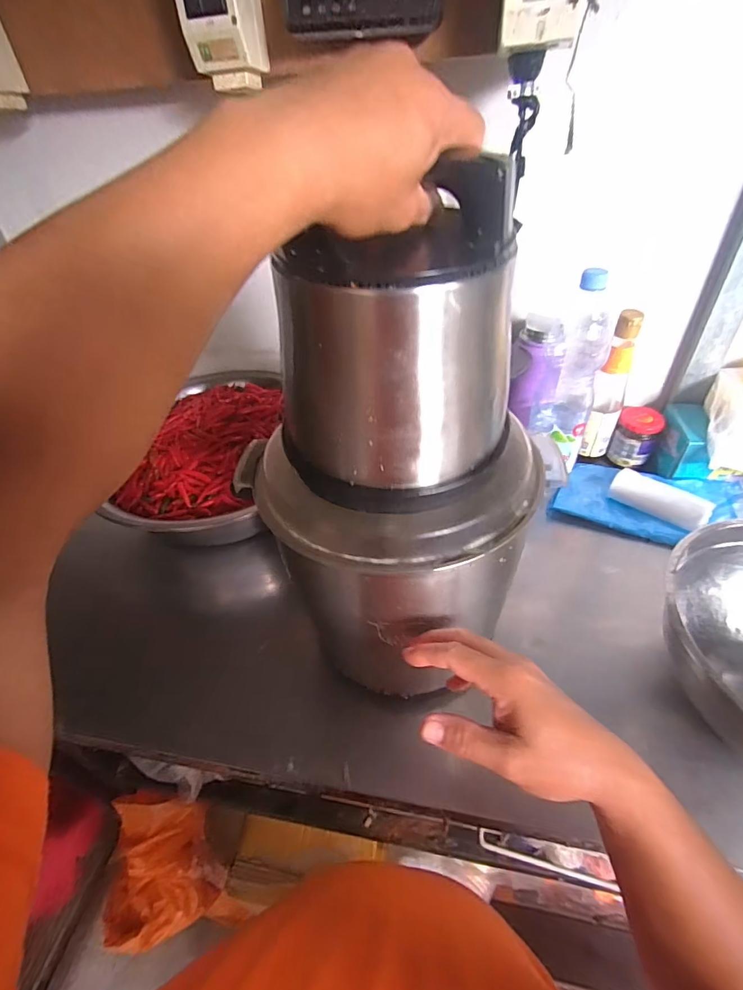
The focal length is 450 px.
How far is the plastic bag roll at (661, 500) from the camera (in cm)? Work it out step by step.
Edge pixels: (612, 480), (708, 520)
Real size ≈ 15.9 cm
Size in the image = √((708 - 612)² + (520 - 480)²) = 104 px
Distance = focal length × real size / size in the image = 450 × 15.9 / 104 = 68.8 cm
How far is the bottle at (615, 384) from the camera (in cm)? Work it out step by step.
Edge pixels: (629, 308), (593, 460)
Real size ≈ 25.4 cm
Size in the image = √((629 - 593)² + (460 - 308)²) = 156 px
Distance = focal length × real size / size in the image = 450 × 25.4 / 156 = 73.3 cm
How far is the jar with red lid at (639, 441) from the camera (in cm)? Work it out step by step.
Edge pixels: (647, 406), (625, 467)
Real size ≈ 11.2 cm
Size in the image = √((647 - 625)² + (467 - 406)²) = 65 px
Distance = focal length × real size / size in the image = 450 × 11.2 / 65 = 77.5 cm
